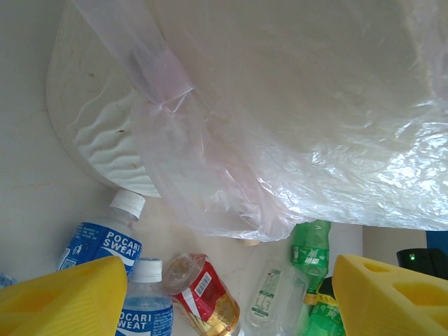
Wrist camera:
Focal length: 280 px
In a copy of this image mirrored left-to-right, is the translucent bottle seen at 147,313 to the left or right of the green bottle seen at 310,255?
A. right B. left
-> A
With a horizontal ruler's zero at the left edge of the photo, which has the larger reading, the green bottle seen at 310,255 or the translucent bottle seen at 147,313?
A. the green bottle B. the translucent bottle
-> A
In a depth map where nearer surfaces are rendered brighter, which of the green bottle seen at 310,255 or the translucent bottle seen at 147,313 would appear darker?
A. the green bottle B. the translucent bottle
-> A
